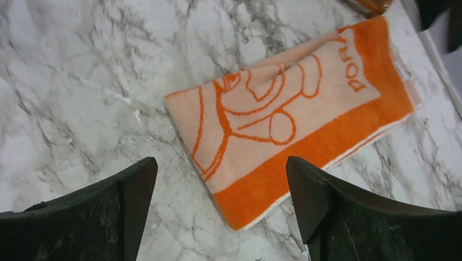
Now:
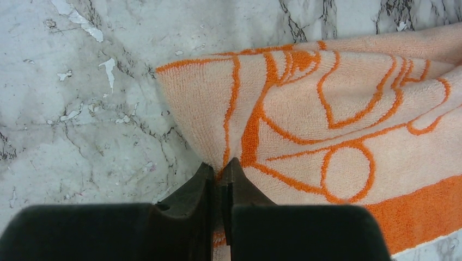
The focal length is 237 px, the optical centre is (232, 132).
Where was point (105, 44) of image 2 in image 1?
[132, 103]
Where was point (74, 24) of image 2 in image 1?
[116, 98]
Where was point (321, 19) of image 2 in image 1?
[237, 63]
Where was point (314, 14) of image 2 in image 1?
[232, 62]
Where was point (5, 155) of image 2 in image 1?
[94, 171]
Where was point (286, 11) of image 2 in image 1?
[218, 64]
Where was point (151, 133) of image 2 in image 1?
[165, 142]
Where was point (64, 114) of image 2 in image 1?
[119, 143]
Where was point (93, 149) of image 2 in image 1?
[138, 157]
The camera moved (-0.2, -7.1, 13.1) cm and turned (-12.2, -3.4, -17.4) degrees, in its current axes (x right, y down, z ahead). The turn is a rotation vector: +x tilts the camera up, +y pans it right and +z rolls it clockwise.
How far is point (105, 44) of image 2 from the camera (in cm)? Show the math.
Same point in image 1: (132, 103)
Lens distortion: small
Corrected for the turn = (132, 103) rotated by (12.2, 3.4, 17.4) degrees = (164, 23)
Parallax in x = 164 - 105 = 59 px
Pixels from centre = 164 - 232 = -68 px
Depth = (focal length × move right - pixels from centre × move ahead) / parallax = (237 × (-0.2) - (-68) × 13.1) / 59 = (-47.4 - (-890.8)) / 59 = 843.4 / 59 = 14.3 cm
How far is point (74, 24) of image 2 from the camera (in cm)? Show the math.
Same point in image 1: (116, 98)
Lens distortion: small
Corrected for the turn = (116, 98) rotated by (12.2, 3.4, 17.4) degrees = (149, 13)
Parallax in x = 149 - 74 = 75 px
Pixels from centre = 149 - 232 = -83 px
Depth = (focal length × move right - pixels from centre × move ahead) / parallax = (237 × (-0.2) - (-83) × 13.1) / 75 = (-47.4 - (-1087.3)) / 75 = 1039.9 / 75 = 13.9 cm
